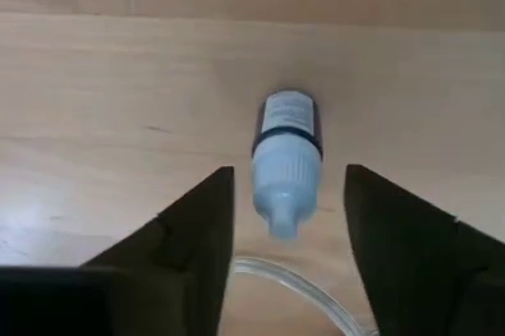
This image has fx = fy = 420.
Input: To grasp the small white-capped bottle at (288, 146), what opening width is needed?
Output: It measures about 17 mm.
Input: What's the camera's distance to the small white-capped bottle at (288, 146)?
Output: The camera is 99 mm from the small white-capped bottle at (288, 146).
